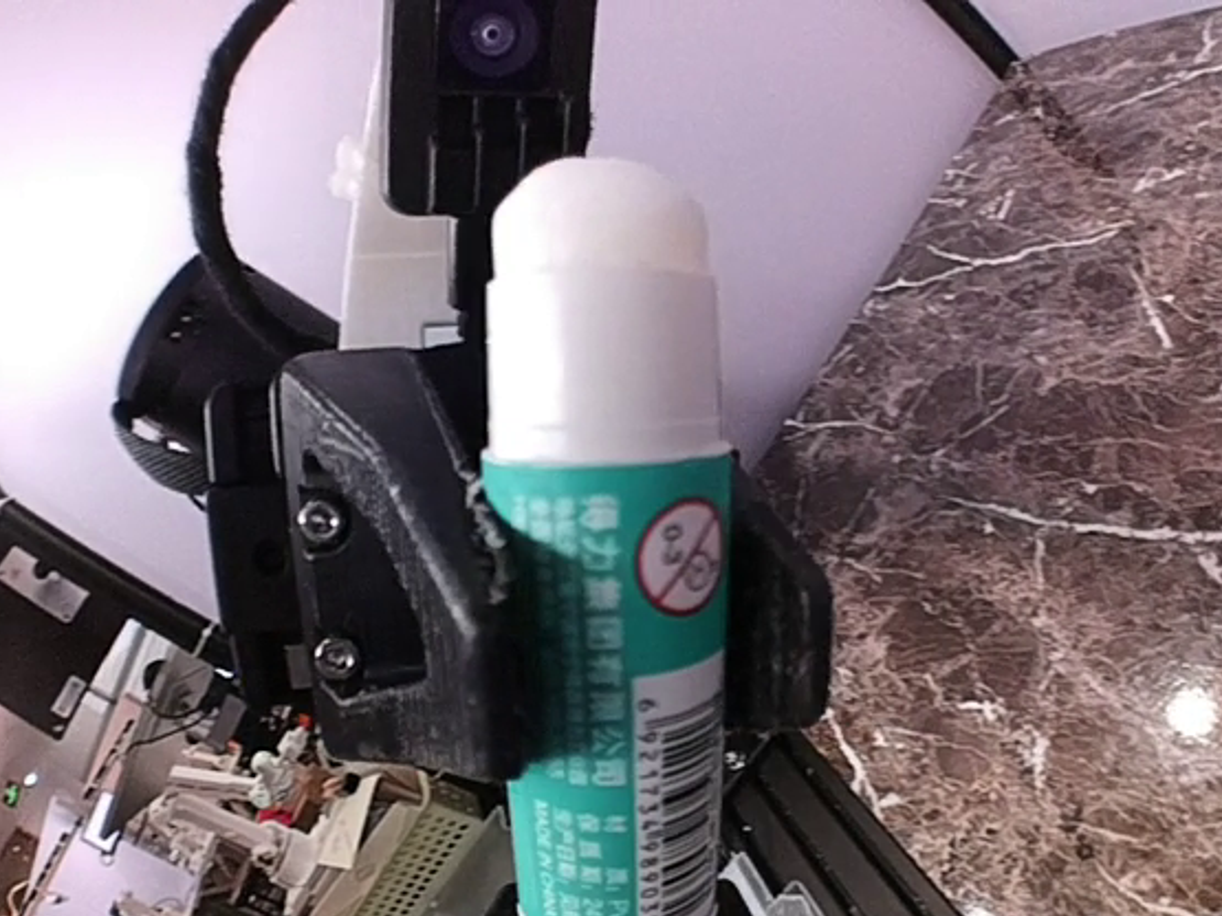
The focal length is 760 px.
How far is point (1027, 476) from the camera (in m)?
0.41
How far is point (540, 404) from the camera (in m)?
0.06
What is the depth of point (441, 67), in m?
0.11
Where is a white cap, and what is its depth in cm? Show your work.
Pixel: (602, 296)
Edge pixels: (489, 311), (716, 311)
Span in pixels = 716 - 489 = 227 px
Real span ≈ 1.9 cm
Distance = focal length * real span / span in pixels = 760 * 1.9 / 227 = 6.4 cm
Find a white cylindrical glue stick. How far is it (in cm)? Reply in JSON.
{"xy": [606, 467], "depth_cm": 6.2}
